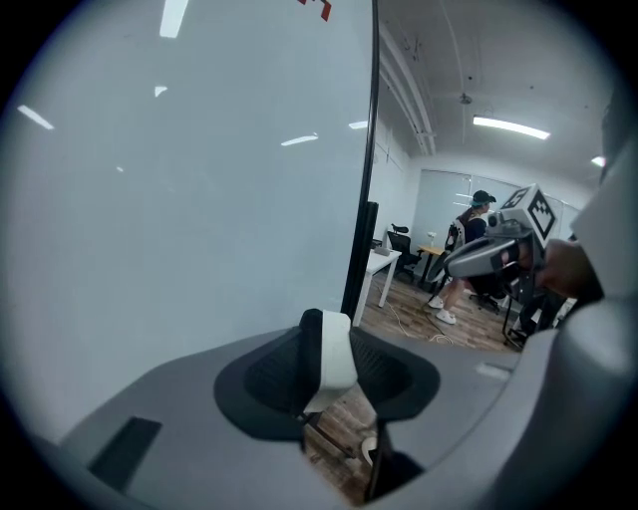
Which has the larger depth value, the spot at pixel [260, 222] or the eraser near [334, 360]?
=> The spot at pixel [260, 222] is farther.
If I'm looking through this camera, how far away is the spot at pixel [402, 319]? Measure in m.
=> Approximately 1.702 m.
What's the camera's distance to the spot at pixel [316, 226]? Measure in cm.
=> I'd estimate 15.6 cm.
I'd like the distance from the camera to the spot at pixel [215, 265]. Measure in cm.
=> The spot at pixel [215, 265] sits about 9.2 cm away.
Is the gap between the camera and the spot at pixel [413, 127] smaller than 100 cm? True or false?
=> False
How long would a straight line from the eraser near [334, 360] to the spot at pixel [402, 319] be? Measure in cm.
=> ~205.9 cm
